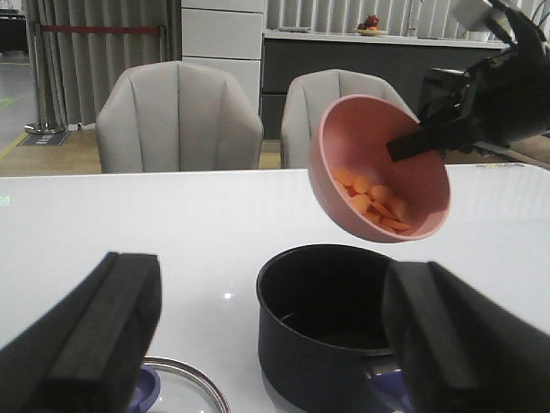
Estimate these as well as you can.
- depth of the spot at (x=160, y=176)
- 909 mm.
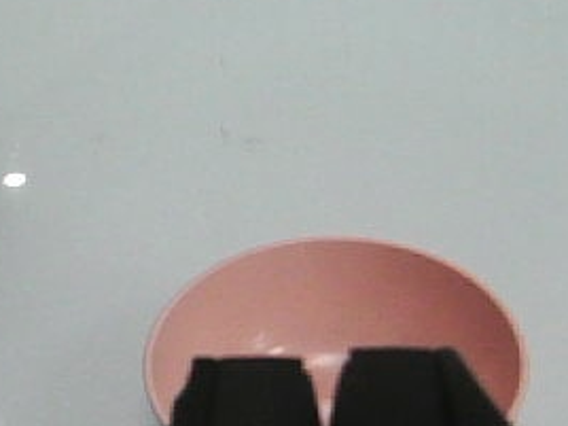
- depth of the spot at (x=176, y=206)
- 556 mm.
